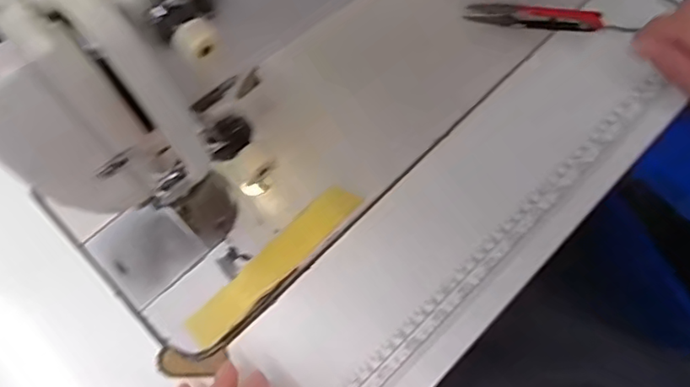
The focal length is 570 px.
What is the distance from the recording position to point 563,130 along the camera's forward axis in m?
0.421

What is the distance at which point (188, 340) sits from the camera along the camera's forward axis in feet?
1.206

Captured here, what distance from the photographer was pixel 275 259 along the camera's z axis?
1.273ft

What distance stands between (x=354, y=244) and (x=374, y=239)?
0.54 inches

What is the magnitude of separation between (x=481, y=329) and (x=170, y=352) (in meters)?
0.201

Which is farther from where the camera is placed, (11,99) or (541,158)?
(541,158)

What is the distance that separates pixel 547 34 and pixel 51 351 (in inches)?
19.30

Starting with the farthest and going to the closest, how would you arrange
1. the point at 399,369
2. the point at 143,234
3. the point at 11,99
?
the point at 143,234, the point at 399,369, the point at 11,99

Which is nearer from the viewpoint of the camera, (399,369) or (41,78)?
(41,78)

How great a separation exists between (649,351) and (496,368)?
429mm

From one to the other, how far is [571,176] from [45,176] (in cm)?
32.7

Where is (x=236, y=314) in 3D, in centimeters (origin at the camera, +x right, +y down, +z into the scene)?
(-7.0, 7.8, 37.5)

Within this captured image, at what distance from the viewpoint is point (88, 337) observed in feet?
1.721

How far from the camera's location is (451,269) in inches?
15.03

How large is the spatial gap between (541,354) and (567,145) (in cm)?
19.1

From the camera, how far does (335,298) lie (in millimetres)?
377

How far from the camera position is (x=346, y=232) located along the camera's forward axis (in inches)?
15.49

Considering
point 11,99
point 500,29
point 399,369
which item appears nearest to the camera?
point 11,99

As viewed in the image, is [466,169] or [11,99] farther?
[466,169]

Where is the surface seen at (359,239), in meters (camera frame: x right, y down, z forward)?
(0.010, 0.031, 0.391)

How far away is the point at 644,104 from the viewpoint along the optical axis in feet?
1.368

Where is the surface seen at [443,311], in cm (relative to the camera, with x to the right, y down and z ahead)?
(6.4, 7.7, 37.1)

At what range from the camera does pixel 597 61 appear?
1.427 feet
